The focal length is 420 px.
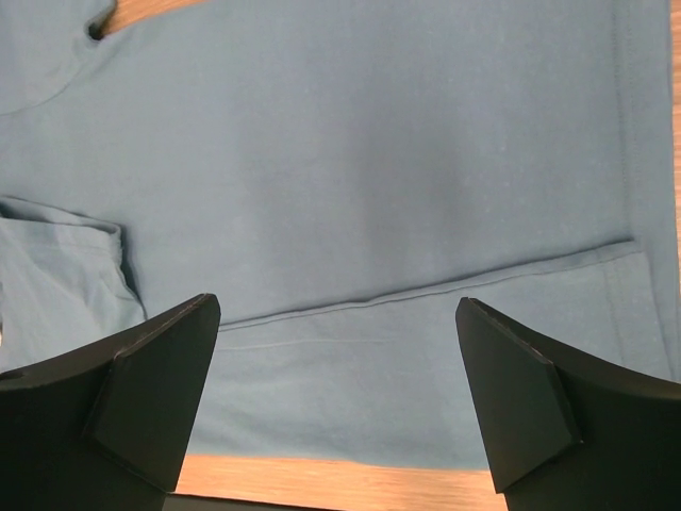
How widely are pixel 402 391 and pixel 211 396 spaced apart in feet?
0.591

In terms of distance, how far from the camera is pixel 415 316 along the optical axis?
29.8cm

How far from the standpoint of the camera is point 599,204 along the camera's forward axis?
245 millimetres

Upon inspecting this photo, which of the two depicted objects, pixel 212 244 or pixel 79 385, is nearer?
pixel 79 385

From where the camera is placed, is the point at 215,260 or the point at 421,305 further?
the point at 215,260

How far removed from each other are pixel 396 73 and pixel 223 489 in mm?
397

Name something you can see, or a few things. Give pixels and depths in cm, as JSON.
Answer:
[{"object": "hem", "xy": [426, 292], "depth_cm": 29.1}]

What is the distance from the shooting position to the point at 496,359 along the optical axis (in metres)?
0.112

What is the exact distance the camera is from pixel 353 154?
29.2 cm

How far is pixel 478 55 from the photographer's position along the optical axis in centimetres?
25.3

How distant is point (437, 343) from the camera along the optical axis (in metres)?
0.296

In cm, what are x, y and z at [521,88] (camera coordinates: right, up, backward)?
(10.8, 10.0, -24.8)

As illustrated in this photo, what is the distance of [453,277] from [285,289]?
0.130m

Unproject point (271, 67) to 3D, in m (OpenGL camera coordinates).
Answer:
(-0.051, 0.136, -0.301)

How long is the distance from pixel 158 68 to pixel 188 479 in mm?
384

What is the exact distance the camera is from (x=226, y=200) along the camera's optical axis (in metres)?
0.335

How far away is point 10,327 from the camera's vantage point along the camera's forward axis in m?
0.467

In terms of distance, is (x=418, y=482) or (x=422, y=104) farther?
(x=418, y=482)
